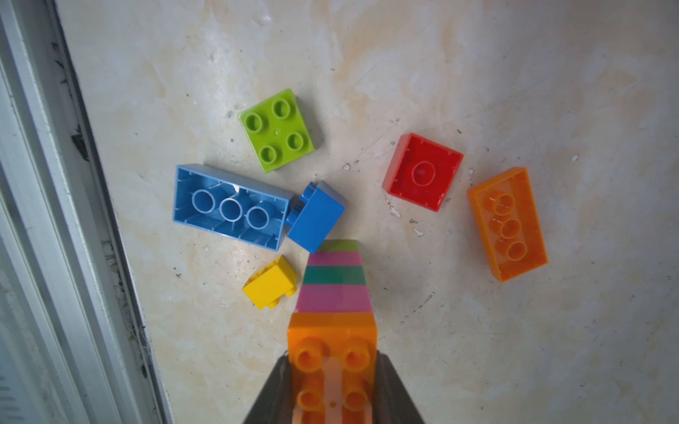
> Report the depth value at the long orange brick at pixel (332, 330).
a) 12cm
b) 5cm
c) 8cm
c
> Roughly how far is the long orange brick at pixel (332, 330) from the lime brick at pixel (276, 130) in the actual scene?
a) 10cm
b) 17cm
a
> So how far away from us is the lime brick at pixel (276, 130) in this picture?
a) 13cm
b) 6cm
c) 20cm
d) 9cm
a
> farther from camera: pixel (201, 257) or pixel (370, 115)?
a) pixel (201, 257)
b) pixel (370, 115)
a
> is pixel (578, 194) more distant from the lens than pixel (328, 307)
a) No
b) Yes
b
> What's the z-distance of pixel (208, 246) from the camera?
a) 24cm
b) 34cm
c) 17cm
c
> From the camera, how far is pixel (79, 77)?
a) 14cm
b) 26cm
a
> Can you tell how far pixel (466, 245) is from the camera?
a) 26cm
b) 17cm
b
